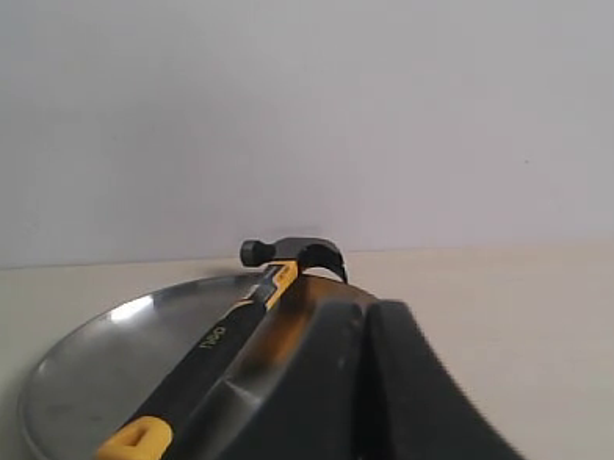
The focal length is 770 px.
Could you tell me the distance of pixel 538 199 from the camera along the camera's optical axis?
68.0cm

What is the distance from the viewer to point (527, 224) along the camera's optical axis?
694mm

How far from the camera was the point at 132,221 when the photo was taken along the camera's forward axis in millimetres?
743

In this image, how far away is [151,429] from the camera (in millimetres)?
466

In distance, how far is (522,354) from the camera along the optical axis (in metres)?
0.55

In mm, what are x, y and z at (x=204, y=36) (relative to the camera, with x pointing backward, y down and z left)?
(-649, -164, 87)

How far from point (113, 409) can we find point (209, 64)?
288mm

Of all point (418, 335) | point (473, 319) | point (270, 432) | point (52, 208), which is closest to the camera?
point (270, 432)

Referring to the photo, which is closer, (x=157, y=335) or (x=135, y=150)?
(x=157, y=335)

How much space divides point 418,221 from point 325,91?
0.15 m

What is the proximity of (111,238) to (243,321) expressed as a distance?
9.44 inches

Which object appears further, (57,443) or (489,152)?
(489,152)

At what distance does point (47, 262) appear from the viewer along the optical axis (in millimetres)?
775

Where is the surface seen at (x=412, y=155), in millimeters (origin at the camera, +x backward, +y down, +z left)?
(-676, -65, -93)

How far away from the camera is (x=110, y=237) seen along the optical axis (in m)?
0.75

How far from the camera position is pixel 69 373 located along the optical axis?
22.87 inches

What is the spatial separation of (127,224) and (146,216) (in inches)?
0.81

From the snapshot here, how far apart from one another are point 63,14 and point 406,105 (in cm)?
30.1

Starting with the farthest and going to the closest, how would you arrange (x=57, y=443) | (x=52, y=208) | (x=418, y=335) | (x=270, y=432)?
(x=52, y=208) → (x=57, y=443) → (x=418, y=335) → (x=270, y=432)

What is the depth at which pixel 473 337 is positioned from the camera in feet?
1.90

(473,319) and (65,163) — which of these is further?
(65,163)

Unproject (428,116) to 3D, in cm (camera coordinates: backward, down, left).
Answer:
(-65.7, -9.8, -10.5)

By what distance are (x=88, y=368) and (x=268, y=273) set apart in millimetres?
149
